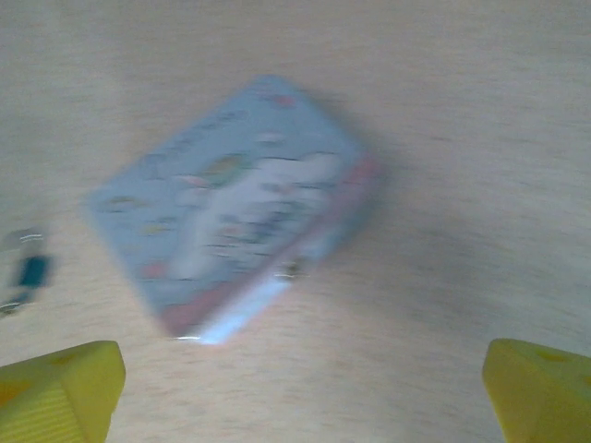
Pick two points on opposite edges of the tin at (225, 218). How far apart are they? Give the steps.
True span ≈ 17.4 cm
Edge pixels: (135, 282), (347, 133)
Span in the image = √((347 − 135)² + (282 − 133)²) = 259 px
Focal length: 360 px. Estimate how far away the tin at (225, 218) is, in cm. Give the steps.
Depth = focal length × true span ÷ span in the image = 360 × 17.4 ÷ 259 = 24.2 cm
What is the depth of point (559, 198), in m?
0.31
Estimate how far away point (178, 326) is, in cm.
21.3
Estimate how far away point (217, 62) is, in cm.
39.5
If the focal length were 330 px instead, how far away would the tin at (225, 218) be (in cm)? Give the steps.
Depth = focal length × true span ÷ span in the image = 330 × 17.4 ÷ 259 = 22.2 cm
